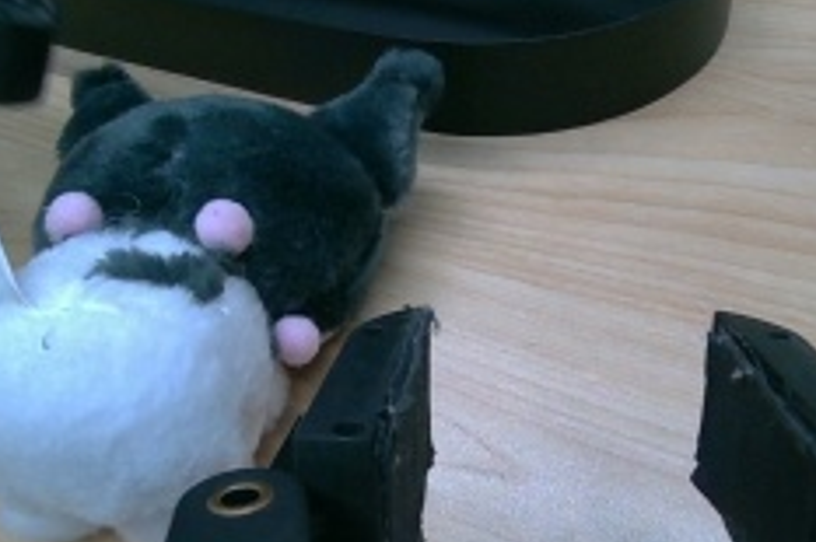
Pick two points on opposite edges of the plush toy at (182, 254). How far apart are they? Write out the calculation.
Actual size ≈ 9.7 cm
Edge pixels: (31, 537), (264, 103)
Size in the image = √((264 - 31)² + (537 - 103)²) = 493 px
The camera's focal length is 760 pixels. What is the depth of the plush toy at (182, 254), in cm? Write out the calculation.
Depth = focal length × actual size / size in the image = 760 × 9.7 / 493 = 15.0 cm
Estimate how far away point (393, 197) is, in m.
0.18
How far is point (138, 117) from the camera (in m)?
0.16
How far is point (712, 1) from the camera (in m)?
0.22
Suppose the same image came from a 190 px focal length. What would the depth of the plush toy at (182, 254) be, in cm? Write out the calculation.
Depth = focal length × actual size / size in the image = 190 × 9.7 / 493 = 3.7 cm
